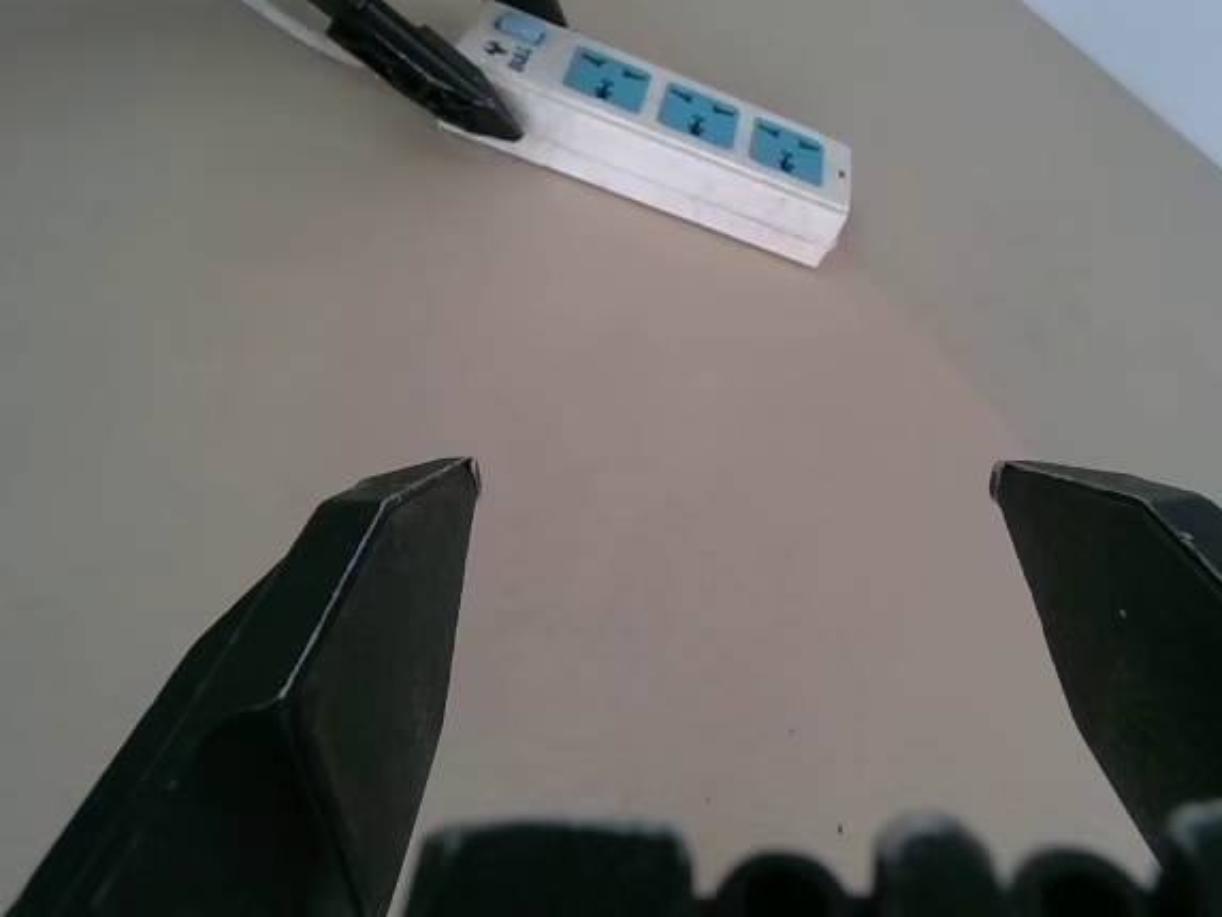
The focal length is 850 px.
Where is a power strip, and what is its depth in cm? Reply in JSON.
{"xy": [608, 118], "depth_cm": 34.2}
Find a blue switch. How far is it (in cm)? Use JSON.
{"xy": [527, 30], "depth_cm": 35.7}
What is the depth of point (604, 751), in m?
0.230
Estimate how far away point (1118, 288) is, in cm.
47.9
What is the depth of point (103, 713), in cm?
19.3
